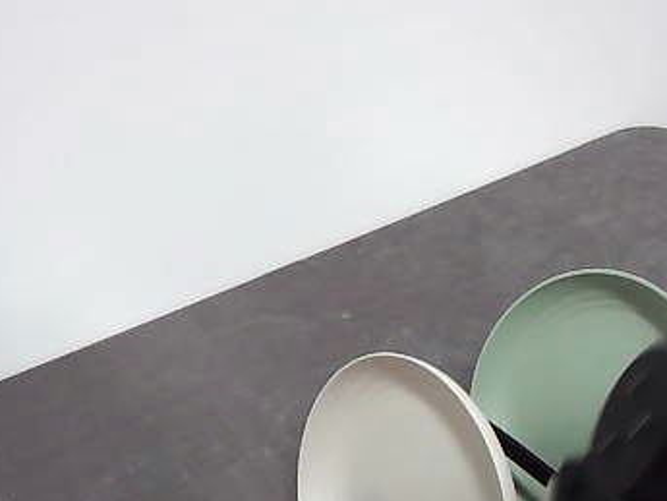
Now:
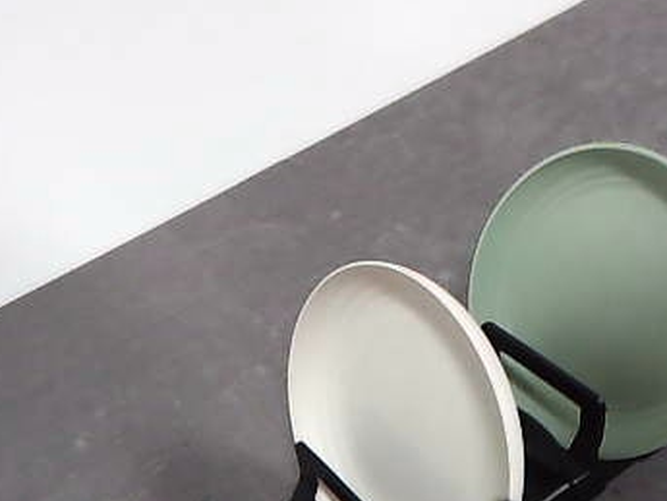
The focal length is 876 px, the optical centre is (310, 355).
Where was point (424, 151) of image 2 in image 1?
[431, 265]
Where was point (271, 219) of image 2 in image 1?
[284, 313]
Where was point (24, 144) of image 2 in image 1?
[64, 223]
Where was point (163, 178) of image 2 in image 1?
[187, 267]
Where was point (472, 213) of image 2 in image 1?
[473, 325]
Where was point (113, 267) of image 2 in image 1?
[131, 345]
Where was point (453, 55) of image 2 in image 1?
[462, 181]
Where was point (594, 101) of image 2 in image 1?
[589, 234]
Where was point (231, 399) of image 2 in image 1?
[237, 476]
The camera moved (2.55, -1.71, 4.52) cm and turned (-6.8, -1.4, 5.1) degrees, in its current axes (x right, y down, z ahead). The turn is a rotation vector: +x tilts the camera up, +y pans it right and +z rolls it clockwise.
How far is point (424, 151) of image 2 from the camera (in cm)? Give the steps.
Match in image 1: (431, 265)
Lens distortion: small
With the camera's turn undone = (431, 265) rotated by (6.8, 1.4, -5.1) degrees = (442, 146)
Disparity in x = 442 − 424 = 18 px
Pixels from centre = 442 − 310 = 132 px
Depth = (focal length × move right − pixels from centre × move ahead) ÷ disparity = (876 × 2.55 − 132 × 4.52) ÷ 18 = (2233.8 − 596.64) ÷ 18 = 1637.16 ÷ 18 = 91.0 cm
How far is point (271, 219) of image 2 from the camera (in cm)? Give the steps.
Match in image 1: (284, 313)
Lens distortion: small
With the camera's turn undone = (284, 313) rotated by (6.8, 1.4, -5.1) degrees = (297, 209)
Disparity in x = 297 − 271 = 26 px
Pixels from centre = 297 − 310 = -13 px
Depth = (focal length × move right − pixels from centre × move ahead) ÷ disparity = (876 × 2.55 − (-13) × 4.52) ÷ 26 = (2233.8 − (-58.76)) ÷ 26 = 2292.56 ÷ 26 = 88.2 cm
